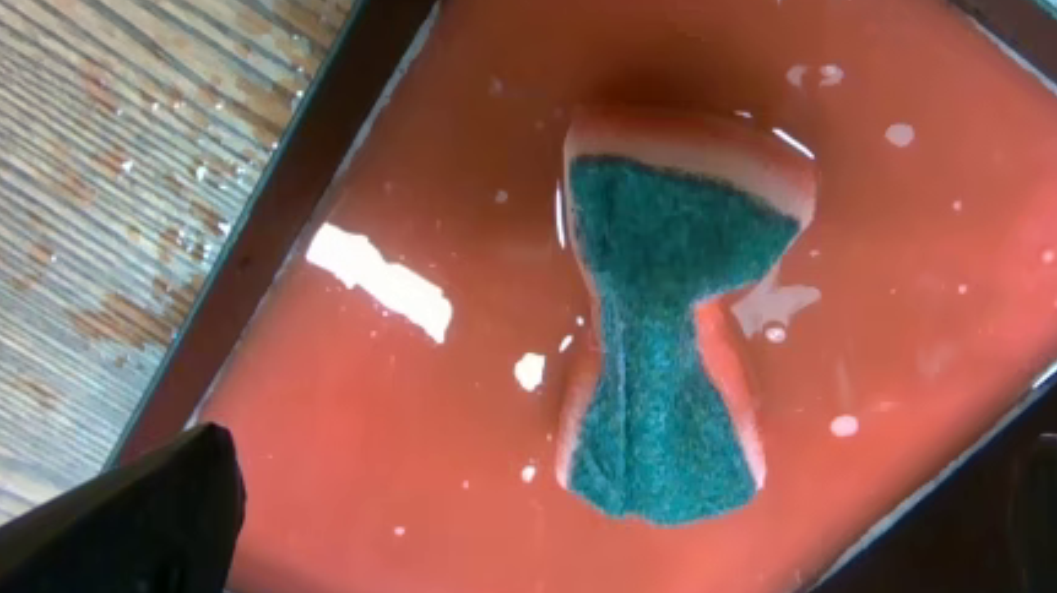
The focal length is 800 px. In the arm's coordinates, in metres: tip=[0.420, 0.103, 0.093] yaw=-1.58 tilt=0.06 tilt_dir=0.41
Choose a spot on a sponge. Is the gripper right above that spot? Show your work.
Sponge: at (687, 187)
Where the gripper would land: (632, 227)
Error right in the picture ≈ 0.010 m
Error up in the picture ≈ 0.009 m
Picture right, in the arm's axes = (cos(yaw), sin(yaw)) = (cos(-1.58), sin(-1.58)) = (-0.009, -1.000)
Picture up, in the arm's axes = (-sin(yaw), cos(yaw)) = (1.000, -0.009)
Move = error right × picture right + error up × picture up = 0.010 × (-0.009, -1.000) + 0.009 × (1.000, -0.009) = (0.009, -0.010) m
New position = tip + move = (0.420, 0.103) + (0.009, -0.010) = (0.429, 0.093) m
Length of the move = √(0.009² + (-0.010)²) = 0.013 m
Lined up (within 0.02 m)? 0.013 < 0.02, so yes
